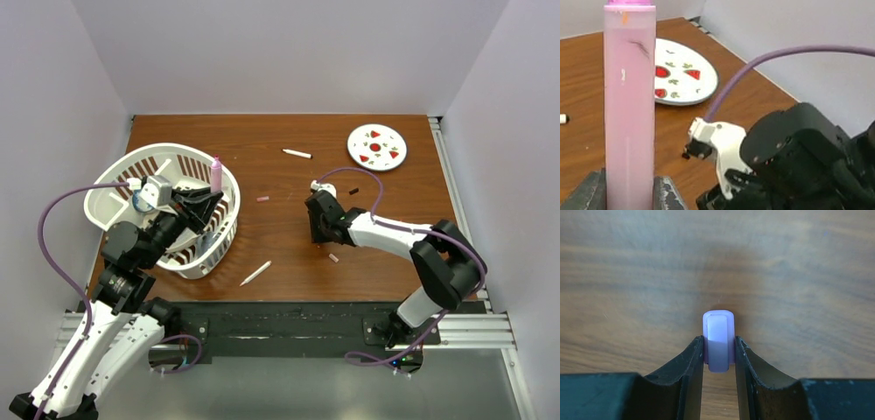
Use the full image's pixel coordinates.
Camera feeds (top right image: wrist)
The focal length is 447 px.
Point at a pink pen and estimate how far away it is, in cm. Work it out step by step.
Pixel: (629, 107)
Endpoints: (605, 88), (654, 88)
Size in the image = 654 - 605 = 49 px
Actual size ~ 1.4 cm
Distance = focal length * actual size / size in the image = 447 * 1.4 / 49 = 12.8 cm
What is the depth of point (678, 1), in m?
1.015
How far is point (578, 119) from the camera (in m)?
0.684
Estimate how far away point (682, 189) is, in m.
0.625
